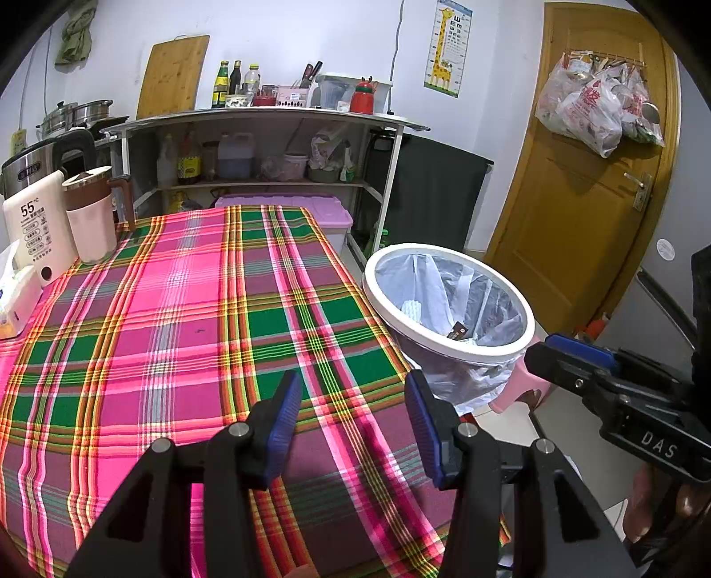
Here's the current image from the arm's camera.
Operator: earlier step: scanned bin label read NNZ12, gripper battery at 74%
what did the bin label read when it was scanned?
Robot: the bin label read NNZ12.
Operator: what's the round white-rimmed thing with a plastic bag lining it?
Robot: it's a trash bin with a liner in it.
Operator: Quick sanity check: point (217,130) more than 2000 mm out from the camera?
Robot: No.
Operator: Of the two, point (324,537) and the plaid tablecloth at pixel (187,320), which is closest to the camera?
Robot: Point (324,537).
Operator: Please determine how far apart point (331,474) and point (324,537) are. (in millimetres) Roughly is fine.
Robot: Around 44 mm.
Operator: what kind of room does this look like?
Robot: it looks like a kitchen or dining area in a home.
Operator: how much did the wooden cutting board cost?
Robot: can't tell from the photo.
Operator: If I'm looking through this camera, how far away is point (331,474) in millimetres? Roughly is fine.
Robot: Around 150 mm.
